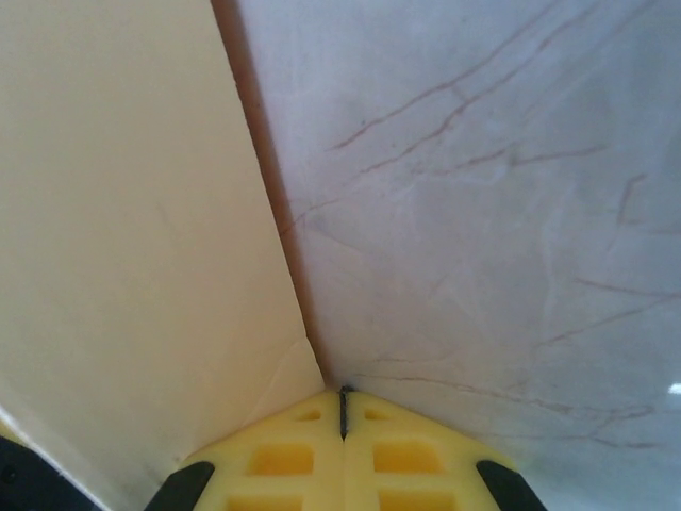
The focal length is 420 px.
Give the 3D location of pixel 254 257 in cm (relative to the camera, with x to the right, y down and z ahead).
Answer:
(-1.3, 0.0, 6.8)

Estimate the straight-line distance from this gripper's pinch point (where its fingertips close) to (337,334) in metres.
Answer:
0.023

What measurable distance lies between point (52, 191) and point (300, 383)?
55 millimetres

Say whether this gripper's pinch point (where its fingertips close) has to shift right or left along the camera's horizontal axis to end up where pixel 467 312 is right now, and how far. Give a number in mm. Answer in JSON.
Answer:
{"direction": "right", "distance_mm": 16}

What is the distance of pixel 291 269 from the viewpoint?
3.06 inches

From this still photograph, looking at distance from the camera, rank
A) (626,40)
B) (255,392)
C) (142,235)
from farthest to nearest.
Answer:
(255,392) → (142,235) → (626,40)

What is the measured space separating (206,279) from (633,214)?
0.177 feet

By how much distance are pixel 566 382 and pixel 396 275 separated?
2.6cm

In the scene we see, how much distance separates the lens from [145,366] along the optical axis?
0.062m

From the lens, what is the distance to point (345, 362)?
0.085 metres

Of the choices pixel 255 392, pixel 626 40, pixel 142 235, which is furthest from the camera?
pixel 255 392

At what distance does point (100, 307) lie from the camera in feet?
0.181

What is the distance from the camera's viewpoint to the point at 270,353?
76 mm

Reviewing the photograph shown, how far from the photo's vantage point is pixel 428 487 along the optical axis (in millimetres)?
57

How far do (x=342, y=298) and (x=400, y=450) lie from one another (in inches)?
1.08

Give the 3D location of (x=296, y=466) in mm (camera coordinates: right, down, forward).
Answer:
(-7, 35, 70)

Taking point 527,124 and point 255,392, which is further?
point 255,392

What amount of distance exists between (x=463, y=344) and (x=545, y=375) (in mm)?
11

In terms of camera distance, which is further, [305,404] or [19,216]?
[305,404]

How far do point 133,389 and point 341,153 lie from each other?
45mm

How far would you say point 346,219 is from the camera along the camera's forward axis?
2.37 inches

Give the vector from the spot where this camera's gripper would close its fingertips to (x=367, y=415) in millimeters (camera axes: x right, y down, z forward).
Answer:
(5, -5, -14)

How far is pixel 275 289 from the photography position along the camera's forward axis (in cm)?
7.3

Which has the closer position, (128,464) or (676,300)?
(676,300)

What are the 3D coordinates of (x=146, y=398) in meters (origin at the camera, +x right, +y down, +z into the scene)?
(-0.029, 0.022, 0.063)

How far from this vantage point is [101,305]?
0.181ft
